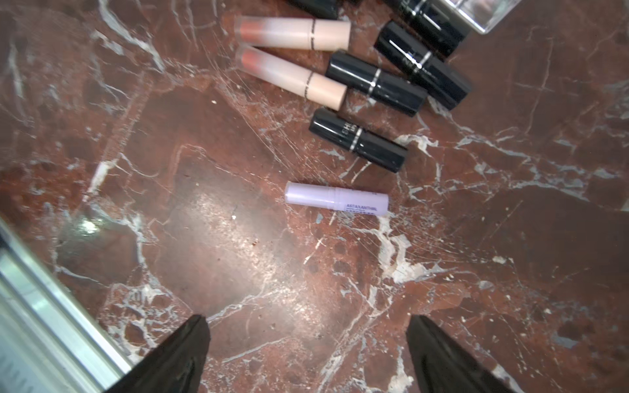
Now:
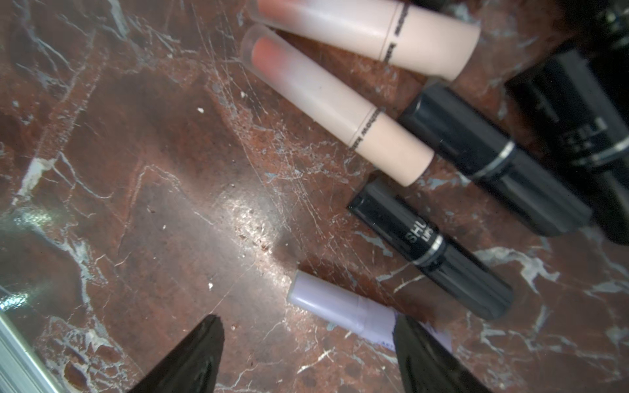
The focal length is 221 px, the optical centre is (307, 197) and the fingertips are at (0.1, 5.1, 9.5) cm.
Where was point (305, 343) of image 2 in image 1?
[304, 239]
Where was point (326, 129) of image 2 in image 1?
[288, 90]
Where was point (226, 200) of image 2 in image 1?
[237, 154]
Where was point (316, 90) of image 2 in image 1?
[279, 69]
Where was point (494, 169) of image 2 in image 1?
[375, 84]
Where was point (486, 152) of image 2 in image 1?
[369, 77]
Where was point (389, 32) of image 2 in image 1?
[308, 32]
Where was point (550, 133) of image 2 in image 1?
[398, 62]
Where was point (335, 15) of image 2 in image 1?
[281, 31]
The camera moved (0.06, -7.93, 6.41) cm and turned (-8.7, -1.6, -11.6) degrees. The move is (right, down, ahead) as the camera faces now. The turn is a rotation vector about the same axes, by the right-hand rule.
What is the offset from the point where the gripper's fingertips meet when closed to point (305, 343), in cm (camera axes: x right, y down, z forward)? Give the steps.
Same point in image 1: (304, 239)
Lens distortion: small
With the camera's turn undone = (304, 239) rotated by (8.7, 1.6, 11.6) degrees = (305, 204)
Disparity in y = 204 - 343 = -139 px
Pixels from centre = 204 - 197 = 7 px
Depth = (focal length · move down - pixels from centre · move ahead) / disparity = (221 · (-7.93) - 7 · 6.41) / (-139) = (-1752.53 - 44.87) / (-139) = -1797.4 / (-139) = 12.9 cm
Right of the camera ≈ -0.1 cm
Down from the camera ≈ 7.9 cm
From the fingertips = (right, down, depth) - fingertips = (-0.1, 7.9, 12.9) - (0.1, 5.1, 9.5) = (-0.2, 2.8, 3.4) cm
Between the fingers? no
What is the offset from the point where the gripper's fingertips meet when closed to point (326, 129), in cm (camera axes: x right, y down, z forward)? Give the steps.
Same point in image 1: (288, 90)
Lens distortion: small, but non-square pixels can throw off triangulation
Depth by eye ≈ 10.0 cm
Right of the camera ≈ 0.9 cm
Down from the camera ≈ -2.9 cm
From the fingertips = (right, down, depth) - fingertips = (0.9, -2.9, 10.0) - (0.1, 5.1, 9.5) = (0.8, -8.0, 0.5) cm
Between the fingers? no
